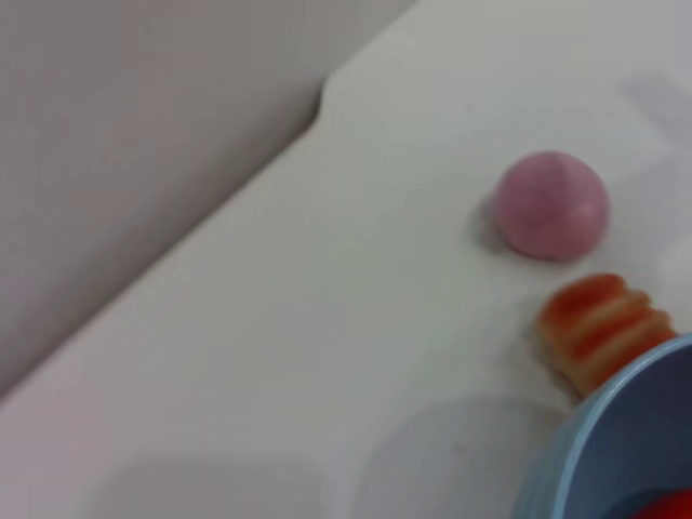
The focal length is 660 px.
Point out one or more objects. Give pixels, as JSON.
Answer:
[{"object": "orange", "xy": [661, 506]}, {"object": "bowl", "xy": [616, 443]}]

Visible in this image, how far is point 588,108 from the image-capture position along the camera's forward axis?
0.479m

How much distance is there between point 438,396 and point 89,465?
0.583 ft

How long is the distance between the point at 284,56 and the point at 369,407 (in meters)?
0.223

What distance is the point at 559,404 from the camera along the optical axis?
0.340 m

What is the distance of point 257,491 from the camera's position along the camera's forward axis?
1.039 ft

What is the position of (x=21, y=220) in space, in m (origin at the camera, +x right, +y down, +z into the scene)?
(-0.150, -0.020, 0.314)

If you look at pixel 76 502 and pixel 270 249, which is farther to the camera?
pixel 270 249

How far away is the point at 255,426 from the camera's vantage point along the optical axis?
33.6cm

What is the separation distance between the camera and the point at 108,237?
366 mm

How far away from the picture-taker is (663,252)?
0.399 meters

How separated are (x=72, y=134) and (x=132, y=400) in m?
0.138

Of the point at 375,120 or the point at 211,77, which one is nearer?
the point at 211,77

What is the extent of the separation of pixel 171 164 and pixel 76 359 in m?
0.121

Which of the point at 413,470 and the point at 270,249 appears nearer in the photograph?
the point at 413,470

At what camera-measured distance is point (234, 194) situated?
17.17 inches

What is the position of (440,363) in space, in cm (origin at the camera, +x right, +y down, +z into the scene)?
(5.5, 5.5, 35.6)

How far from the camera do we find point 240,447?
0.330 m
